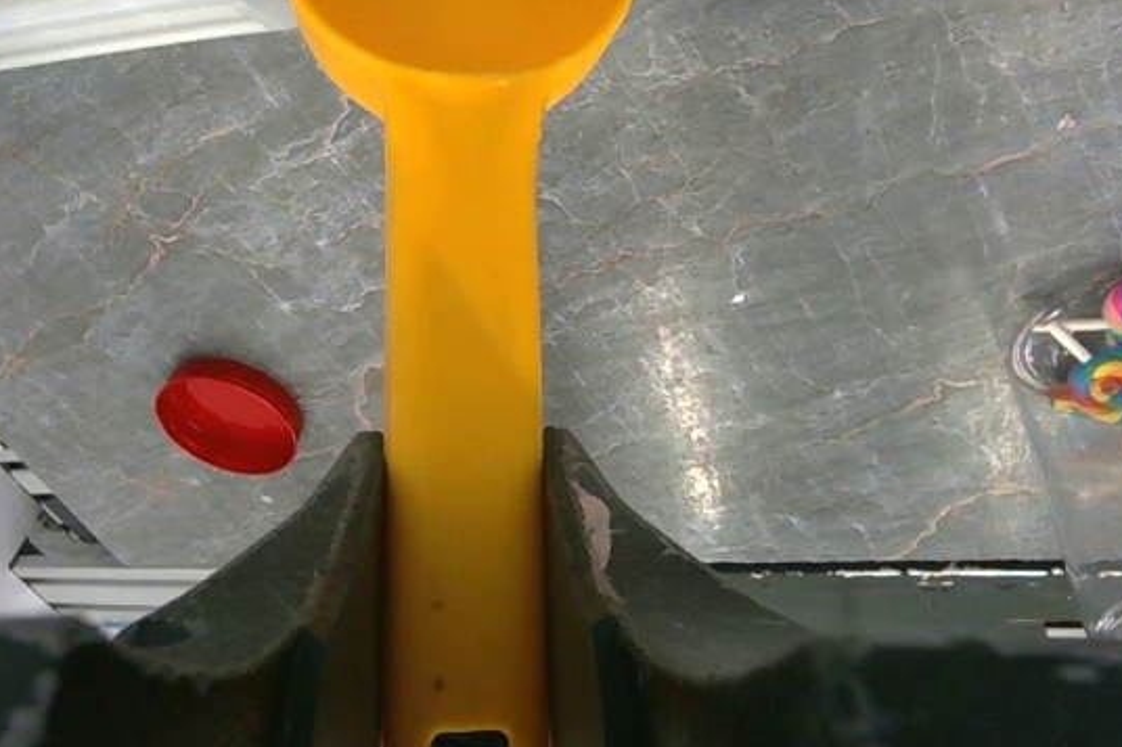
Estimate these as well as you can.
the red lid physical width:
6.3cm.
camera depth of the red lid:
39.9cm.
